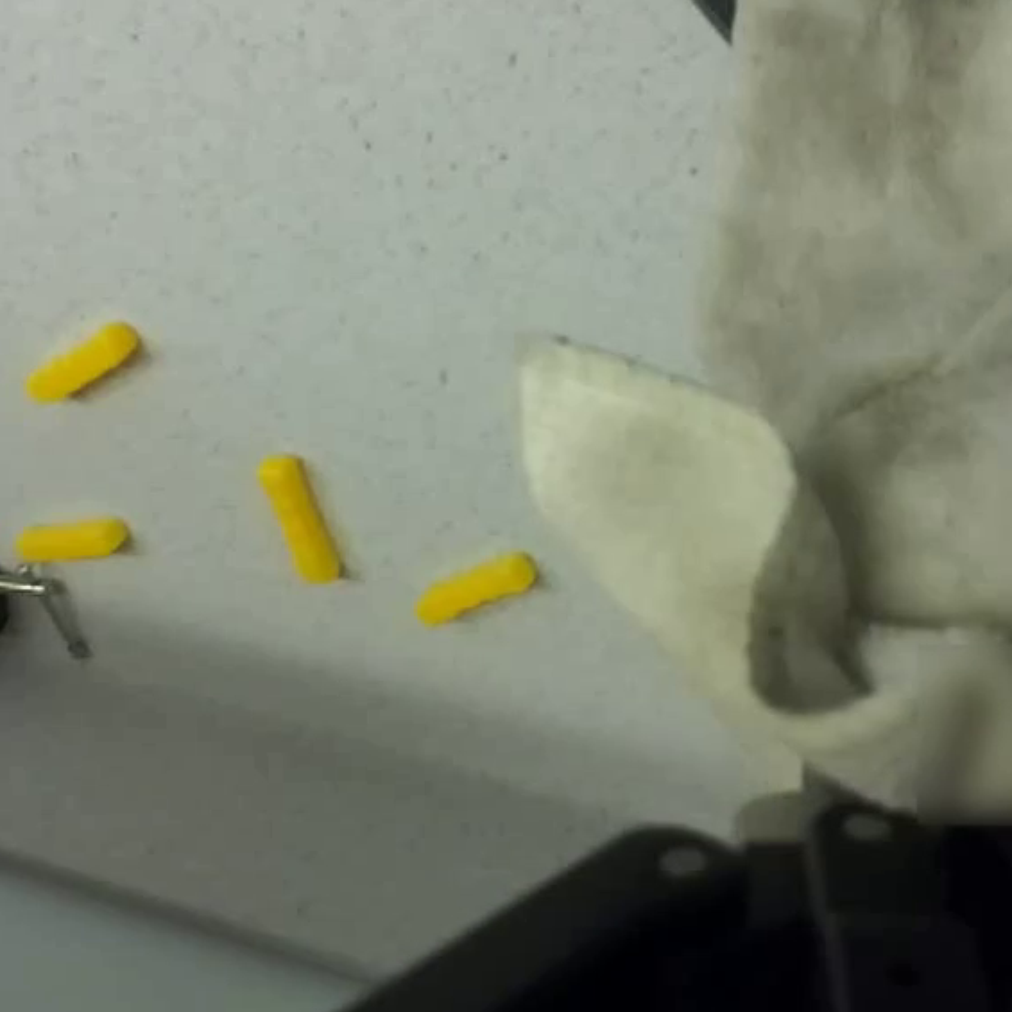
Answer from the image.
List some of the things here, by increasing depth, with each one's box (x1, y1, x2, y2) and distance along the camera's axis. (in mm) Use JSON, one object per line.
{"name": "yellow foam piece", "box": [416, 552, 537, 625], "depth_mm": 471}
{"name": "yellow foam piece", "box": [27, 321, 140, 403], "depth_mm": 477}
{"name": "yellow foam piece", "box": [258, 455, 344, 584], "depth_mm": 493}
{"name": "yellow foam piece", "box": [14, 518, 129, 562], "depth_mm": 536}

